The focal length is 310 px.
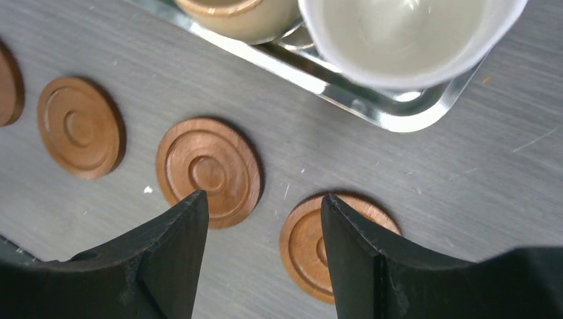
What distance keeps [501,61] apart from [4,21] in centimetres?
46.1

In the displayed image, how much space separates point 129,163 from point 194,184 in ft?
0.27

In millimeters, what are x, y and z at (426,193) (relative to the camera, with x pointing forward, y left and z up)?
(252, -115, -27)

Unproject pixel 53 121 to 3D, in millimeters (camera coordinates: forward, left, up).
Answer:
(326, 246, 41)

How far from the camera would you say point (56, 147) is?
0.34 metres

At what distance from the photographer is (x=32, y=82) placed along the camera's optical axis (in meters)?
0.33

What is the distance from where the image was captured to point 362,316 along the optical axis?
0.275 ft

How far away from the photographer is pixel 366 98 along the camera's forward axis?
9.49 inches

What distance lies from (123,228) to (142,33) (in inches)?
8.55

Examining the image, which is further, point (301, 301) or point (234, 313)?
point (234, 313)

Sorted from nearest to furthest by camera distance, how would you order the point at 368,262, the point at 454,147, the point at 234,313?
the point at 368,262, the point at 454,147, the point at 234,313

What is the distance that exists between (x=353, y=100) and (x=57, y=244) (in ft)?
1.36

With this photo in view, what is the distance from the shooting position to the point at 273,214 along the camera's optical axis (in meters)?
0.29

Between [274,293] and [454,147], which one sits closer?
[454,147]

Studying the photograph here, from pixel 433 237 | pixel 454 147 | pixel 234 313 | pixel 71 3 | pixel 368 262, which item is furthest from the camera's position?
pixel 234 313

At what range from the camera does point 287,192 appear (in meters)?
0.28

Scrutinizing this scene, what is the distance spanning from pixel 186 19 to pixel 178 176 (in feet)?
0.47

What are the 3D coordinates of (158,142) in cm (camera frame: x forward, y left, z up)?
(30.8, 12.3, 1.7)

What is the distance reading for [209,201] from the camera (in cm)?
30.1

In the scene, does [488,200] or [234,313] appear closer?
[488,200]

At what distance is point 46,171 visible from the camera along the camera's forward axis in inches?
14.36

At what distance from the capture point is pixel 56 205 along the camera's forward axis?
1.232 ft

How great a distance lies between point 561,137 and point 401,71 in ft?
0.52
